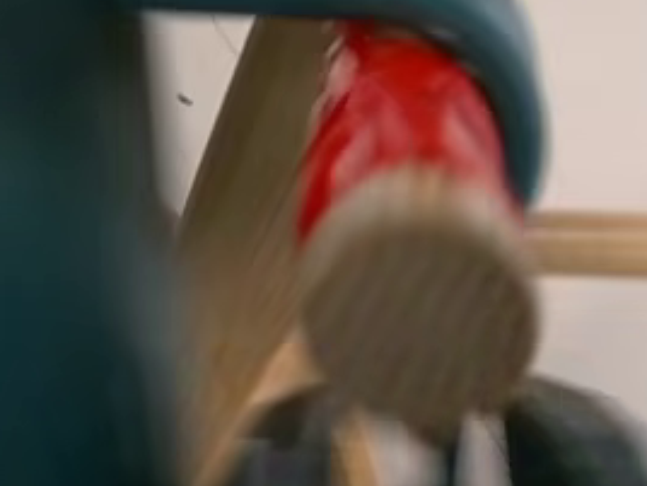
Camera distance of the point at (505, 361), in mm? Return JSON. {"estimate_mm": 65}
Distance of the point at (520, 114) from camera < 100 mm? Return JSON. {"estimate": true}
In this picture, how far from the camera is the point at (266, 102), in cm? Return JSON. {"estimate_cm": 11.7}
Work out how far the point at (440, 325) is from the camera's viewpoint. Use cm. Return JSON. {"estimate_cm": 6.2}
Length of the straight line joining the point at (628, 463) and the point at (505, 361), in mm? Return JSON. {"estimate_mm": 17}
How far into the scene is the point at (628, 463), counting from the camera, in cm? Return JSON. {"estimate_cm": 7.3}
